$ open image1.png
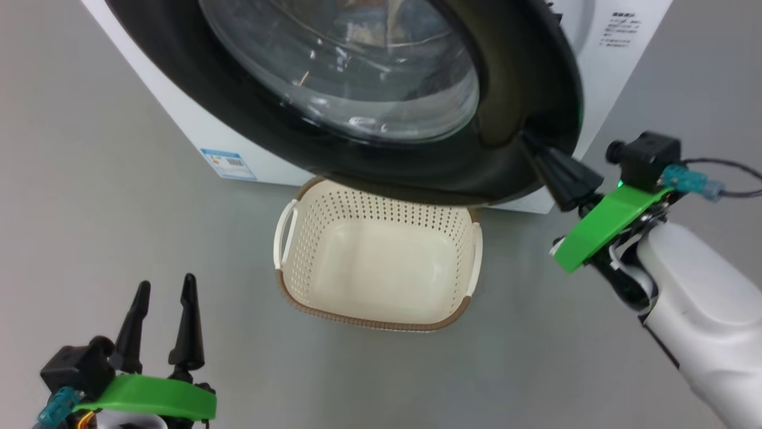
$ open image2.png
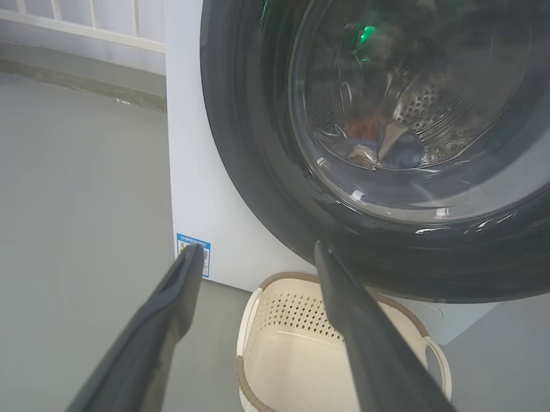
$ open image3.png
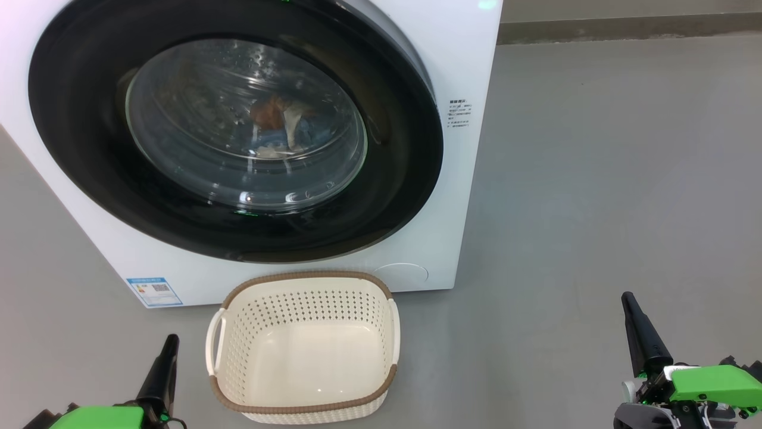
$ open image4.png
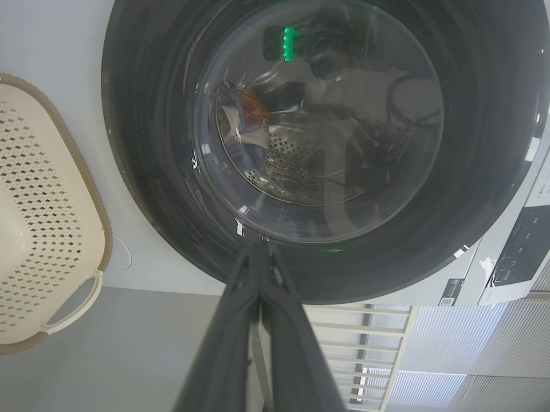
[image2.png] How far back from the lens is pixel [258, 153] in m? The camera is 0.336m from pixel [258, 153].
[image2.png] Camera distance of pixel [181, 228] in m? Roughly 0.489m from the viewpoint.
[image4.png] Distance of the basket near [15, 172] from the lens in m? That's 0.383m.
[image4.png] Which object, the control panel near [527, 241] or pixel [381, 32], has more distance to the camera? The more distant is the control panel near [527, 241].
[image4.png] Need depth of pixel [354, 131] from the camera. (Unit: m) About 0.343m.
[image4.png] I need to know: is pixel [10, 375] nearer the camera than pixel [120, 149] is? No
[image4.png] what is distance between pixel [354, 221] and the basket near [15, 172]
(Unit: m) I get 0.488m.
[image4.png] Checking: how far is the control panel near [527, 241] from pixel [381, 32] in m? Around 0.335m, point to point.
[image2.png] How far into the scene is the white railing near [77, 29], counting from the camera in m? It's roughly 0.960m from the lens.
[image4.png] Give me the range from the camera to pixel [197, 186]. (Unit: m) It's roughly 0.369m from the lens.
